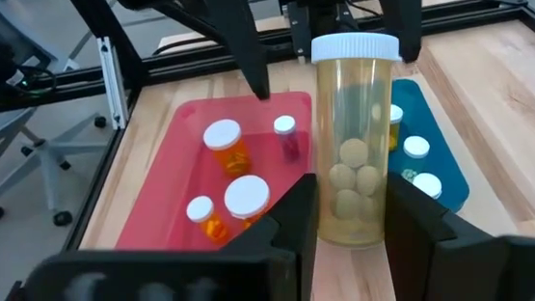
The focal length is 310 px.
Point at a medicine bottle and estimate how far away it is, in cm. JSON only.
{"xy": [223, 141], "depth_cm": 38.4}
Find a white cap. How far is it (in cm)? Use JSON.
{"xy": [349, 44], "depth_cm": 9.1}
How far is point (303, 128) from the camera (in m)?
0.464
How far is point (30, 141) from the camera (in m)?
1.595
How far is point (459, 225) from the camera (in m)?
0.066
